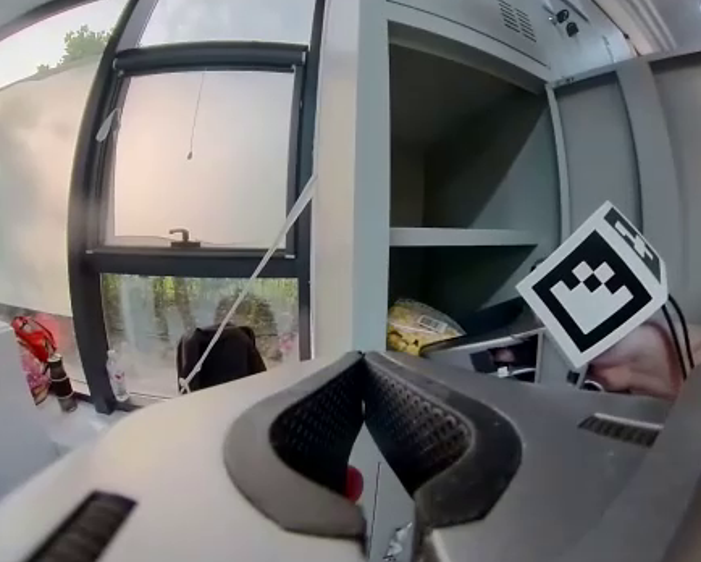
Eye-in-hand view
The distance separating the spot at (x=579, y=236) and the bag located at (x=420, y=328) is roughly 156 millimeters.
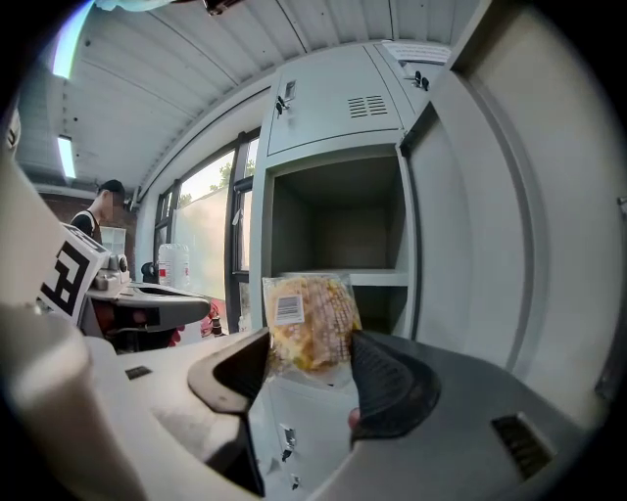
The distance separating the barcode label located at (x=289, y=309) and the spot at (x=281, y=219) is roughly 301 millimeters.
